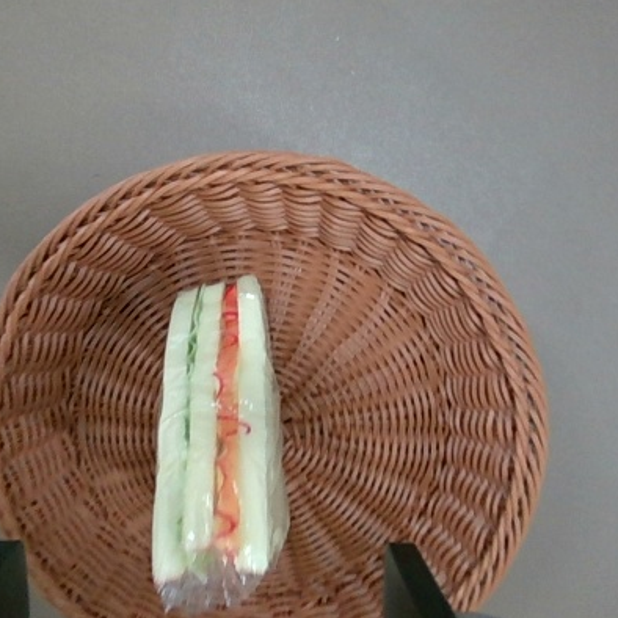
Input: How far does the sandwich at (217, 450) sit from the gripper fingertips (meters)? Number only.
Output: 0.102
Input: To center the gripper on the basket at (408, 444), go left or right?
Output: right
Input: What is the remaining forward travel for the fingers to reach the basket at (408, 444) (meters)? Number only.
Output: 0.179
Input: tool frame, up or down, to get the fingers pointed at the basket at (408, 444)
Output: down
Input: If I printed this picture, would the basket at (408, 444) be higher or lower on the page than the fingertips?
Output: higher
